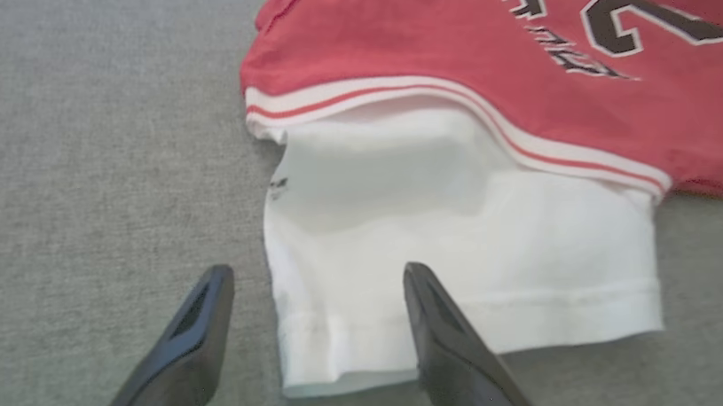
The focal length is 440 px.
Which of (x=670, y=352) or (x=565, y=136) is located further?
(x=565, y=136)

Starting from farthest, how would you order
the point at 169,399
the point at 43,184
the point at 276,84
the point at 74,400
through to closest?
the point at 276,84 → the point at 43,184 → the point at 74,400 → the point at 169,399

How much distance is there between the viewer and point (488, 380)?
7.2cm

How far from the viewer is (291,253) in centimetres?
11.8

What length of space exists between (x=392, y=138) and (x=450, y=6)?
0.091 meters

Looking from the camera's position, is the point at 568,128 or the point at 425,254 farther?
the point at 568,128

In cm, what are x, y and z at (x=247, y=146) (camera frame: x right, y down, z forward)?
(-3.9, -1.9, 14.7)

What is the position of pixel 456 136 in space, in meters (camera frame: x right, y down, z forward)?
(0.029, -0.021, 0.141)

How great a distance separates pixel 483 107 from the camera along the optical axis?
159 millimetres

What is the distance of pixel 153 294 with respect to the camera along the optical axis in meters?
0.104

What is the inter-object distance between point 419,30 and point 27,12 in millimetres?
167

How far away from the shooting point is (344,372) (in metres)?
0.098

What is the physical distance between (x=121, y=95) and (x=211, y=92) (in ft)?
0.105

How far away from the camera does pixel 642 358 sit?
0.132 m

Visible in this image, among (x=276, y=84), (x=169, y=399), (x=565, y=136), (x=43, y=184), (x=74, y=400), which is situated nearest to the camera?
(x=169, y=399)

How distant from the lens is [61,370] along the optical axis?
87 millimetres

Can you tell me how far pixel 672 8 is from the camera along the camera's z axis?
0.261 m

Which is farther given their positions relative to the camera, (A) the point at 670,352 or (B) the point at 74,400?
(A) the point at 670,352

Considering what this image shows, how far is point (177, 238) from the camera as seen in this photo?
11.7cm

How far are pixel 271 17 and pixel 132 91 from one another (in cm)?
6.0

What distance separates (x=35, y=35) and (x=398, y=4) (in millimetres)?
148

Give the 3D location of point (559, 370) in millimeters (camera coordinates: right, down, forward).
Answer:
(55, 47, 122)

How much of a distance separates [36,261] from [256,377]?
0.211 ft
